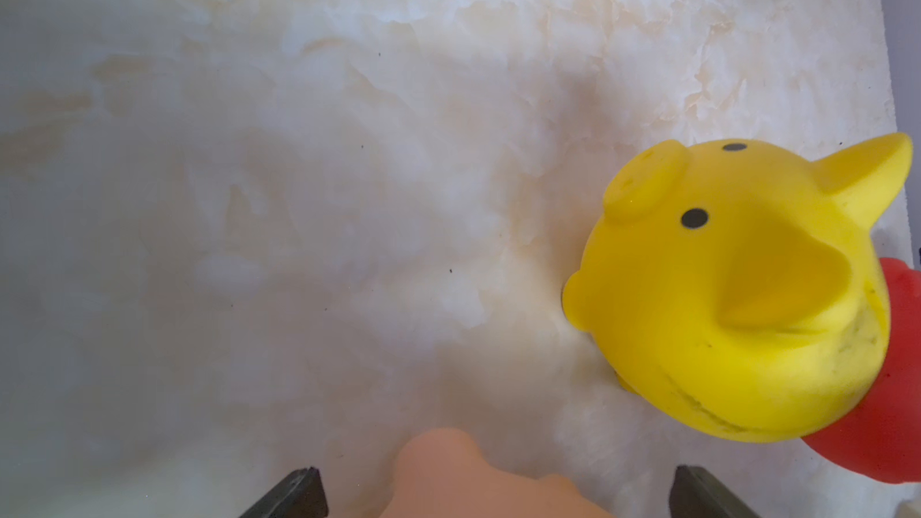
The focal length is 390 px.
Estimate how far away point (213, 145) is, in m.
0.122
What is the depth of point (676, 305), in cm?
12.3
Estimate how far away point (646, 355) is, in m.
0.136
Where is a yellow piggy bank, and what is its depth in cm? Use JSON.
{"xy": [726, 291], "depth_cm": 11.3}
